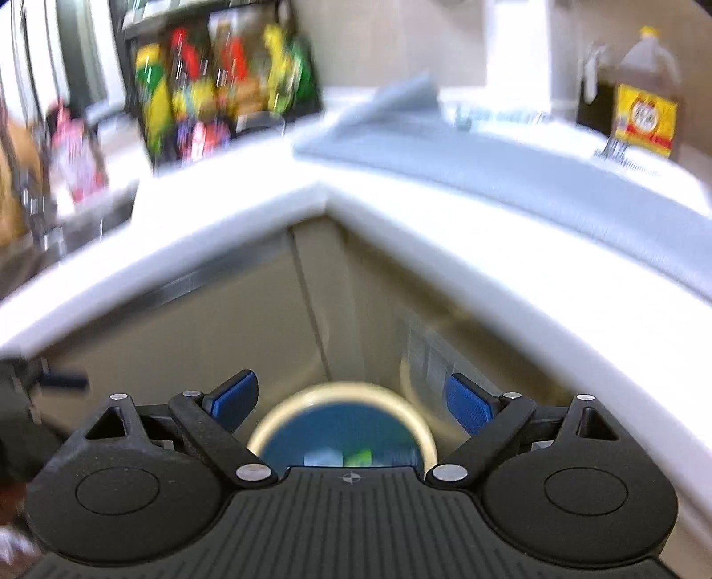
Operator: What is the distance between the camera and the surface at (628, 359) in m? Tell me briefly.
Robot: Maybe 0.136 m.
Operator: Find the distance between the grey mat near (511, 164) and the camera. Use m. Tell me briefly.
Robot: 0.308 m from the camera.
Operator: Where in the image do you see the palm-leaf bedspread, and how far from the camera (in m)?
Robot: I can't tell, because I don't see any palm-leaf bedspread.
